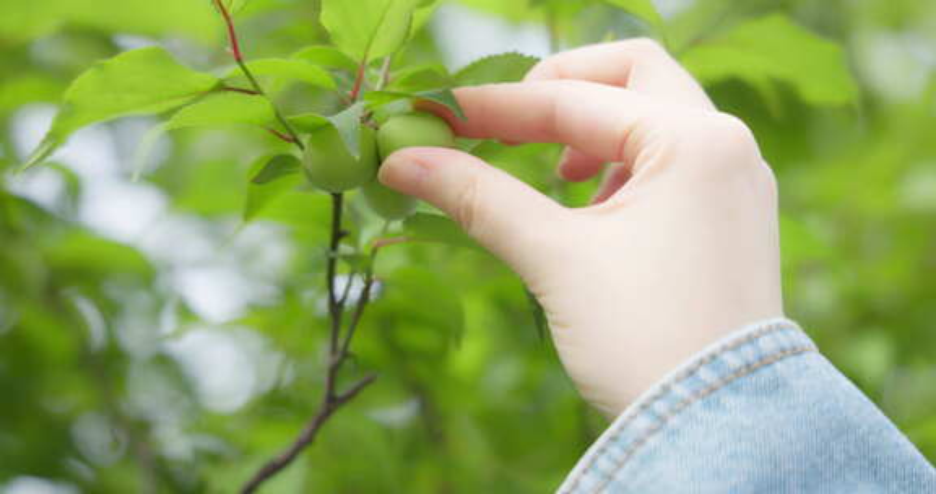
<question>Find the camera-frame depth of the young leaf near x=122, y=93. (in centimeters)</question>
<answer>About 36.1 cm</answer>
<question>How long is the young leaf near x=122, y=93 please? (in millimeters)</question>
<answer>About 56 mm</answer>
